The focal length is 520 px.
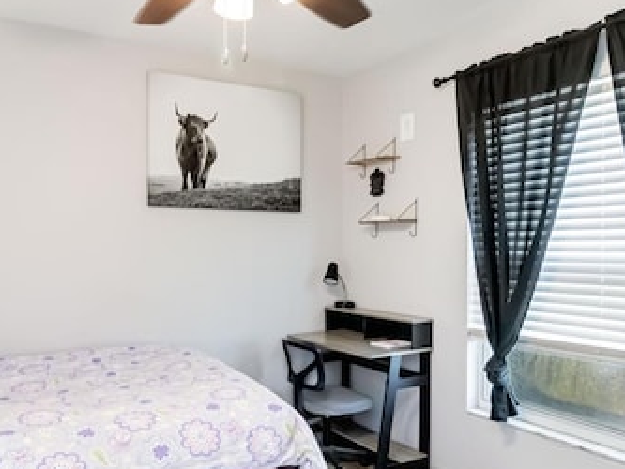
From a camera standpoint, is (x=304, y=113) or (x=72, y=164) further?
(x=304, y=113)

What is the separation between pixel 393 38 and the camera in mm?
3222

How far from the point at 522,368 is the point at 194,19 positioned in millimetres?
2520

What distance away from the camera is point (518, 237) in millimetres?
2669

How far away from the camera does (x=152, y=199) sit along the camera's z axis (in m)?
3.12

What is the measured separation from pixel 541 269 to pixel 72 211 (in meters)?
2.48

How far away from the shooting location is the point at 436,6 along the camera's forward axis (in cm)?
284

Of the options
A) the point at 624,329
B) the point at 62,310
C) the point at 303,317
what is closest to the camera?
the point at 624,329

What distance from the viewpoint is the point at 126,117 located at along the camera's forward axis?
307 cm

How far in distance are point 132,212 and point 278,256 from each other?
1.04m

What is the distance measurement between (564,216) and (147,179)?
2238 millimetres

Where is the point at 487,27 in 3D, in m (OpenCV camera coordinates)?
(0.89, -1.07, 2.94)

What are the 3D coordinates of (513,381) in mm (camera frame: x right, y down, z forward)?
(1027, 776, 2825)

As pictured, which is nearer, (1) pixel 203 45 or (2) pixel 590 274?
(2) pixel 590 274

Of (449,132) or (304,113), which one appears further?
(304,113)

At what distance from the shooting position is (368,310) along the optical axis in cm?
361

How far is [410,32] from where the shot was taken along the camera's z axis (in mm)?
3148

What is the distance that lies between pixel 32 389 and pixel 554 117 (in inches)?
102

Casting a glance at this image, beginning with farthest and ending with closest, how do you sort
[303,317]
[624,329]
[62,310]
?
[303,317] → [62,310] → [624,329]

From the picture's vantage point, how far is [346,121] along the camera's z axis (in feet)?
12.9

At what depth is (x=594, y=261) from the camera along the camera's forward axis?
248 centimetres

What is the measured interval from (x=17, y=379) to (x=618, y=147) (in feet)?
9.21

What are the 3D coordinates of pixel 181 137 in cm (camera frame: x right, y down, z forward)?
(-83, -60, 323)
